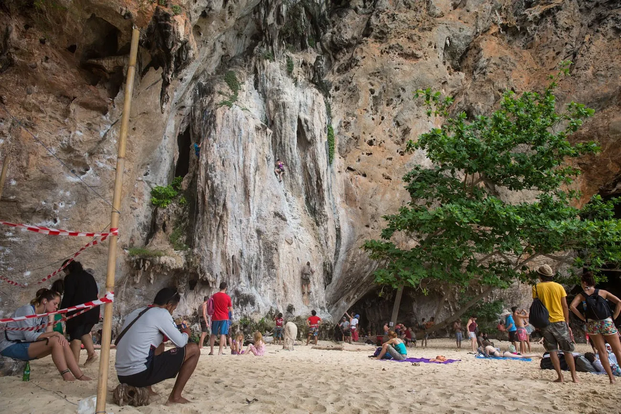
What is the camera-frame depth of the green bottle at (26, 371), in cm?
446.1
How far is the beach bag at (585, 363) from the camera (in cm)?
611.3
